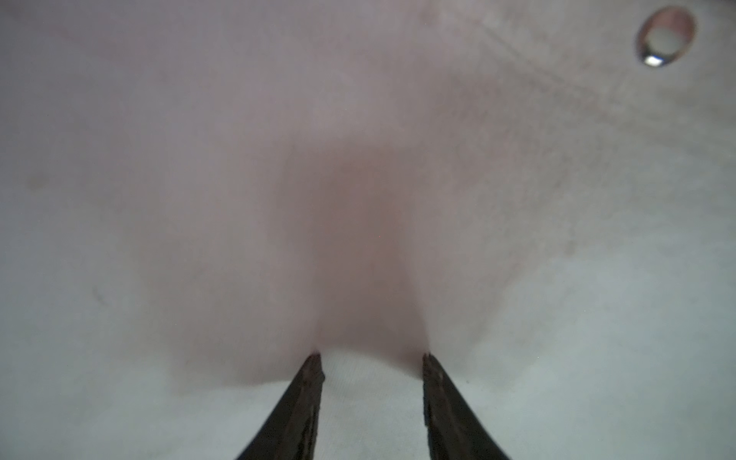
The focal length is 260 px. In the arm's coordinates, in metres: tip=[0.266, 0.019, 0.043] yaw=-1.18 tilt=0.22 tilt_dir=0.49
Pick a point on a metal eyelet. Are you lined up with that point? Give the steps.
Metal eyelet: at (665, 35)
Spot straight below the gripper: (370, 366)
Offset right in the picture ≈ 0.076 m
Offset up in the picture ≈ 0.100 m
Picture right, in the arm's axes = (cos(yaw), sin(yaw)) = (cos(-1.18), sin(-1.18)) = (0.381, -0.925)
Picture up, in the arm's axes = (-sin(yaw), cos(yaw)) = (0.925, 0.381)
Move = offset right × picture right + offset up × picture up = 0.076 × (0.381, -0.925) + 0.100 × (0.925, 0.381) = (0.121, -0.032) m
New position = tip + move = (0.266, 0.019) + (0.121, -0.032) = (0.387, -0.013) m
Distance to move = √(0.121² + (-0.032)²) = 0.125 m
Lined up (within 0.02 m)? 0.125 ≥ 0.02, so no
